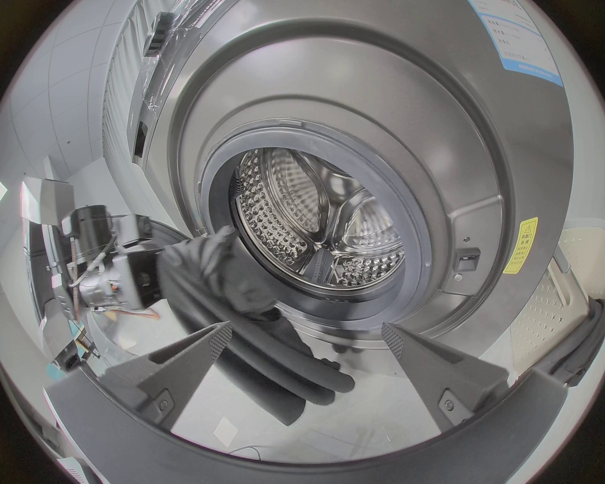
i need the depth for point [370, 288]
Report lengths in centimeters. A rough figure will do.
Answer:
28
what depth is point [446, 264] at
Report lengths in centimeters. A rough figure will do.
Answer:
12
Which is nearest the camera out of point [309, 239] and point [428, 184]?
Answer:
point [428, 184]
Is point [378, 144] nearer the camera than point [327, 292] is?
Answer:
yes
